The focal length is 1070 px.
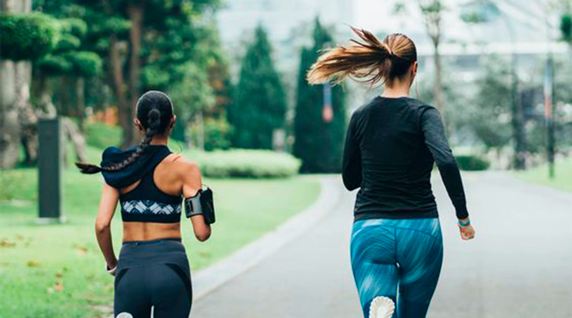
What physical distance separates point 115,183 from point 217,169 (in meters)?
35.4

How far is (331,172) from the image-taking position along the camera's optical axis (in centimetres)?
6000

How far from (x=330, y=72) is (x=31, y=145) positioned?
2535cm

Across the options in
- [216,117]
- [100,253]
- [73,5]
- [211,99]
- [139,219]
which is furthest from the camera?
[216,117]

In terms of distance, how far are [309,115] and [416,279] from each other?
54798mm

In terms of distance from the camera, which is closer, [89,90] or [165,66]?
[165,66]

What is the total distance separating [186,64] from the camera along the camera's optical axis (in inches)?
1644

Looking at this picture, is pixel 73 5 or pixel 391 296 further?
pixel 73 5

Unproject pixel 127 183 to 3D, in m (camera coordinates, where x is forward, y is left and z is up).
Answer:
(4.52, 0.67, -0.11)

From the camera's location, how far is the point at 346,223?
20328mm

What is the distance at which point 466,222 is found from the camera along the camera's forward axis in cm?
498

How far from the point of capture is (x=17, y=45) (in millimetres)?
19047

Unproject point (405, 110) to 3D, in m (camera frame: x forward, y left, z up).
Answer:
(4.89, -0.55, 0.22)

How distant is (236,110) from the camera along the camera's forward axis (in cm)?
6334

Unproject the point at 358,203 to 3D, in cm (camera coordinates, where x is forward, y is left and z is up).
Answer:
(504, -34, -21)

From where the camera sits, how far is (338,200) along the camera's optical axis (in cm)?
2845

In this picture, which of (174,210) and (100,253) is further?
(100,253)

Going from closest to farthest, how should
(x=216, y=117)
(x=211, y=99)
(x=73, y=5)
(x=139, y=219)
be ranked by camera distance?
(x=139, y=219) < (x=73, y=5) < (x=211, y=99) < (x=216, y=117)

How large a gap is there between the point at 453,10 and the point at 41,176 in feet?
120

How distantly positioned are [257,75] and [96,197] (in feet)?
135

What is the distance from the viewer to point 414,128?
4.87 metres

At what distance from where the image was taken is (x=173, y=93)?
1826 inches

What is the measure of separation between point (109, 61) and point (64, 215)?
23.0 meters
